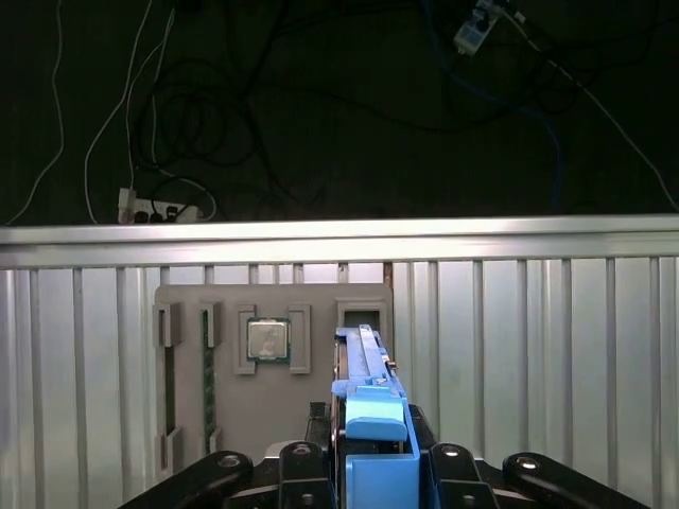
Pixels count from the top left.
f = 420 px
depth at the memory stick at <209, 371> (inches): 14.0
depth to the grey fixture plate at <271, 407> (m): 0.366
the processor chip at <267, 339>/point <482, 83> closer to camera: processor chip at <267, 339>
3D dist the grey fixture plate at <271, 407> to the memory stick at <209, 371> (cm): 6.2
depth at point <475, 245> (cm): 37.4
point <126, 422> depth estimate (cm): 37.6
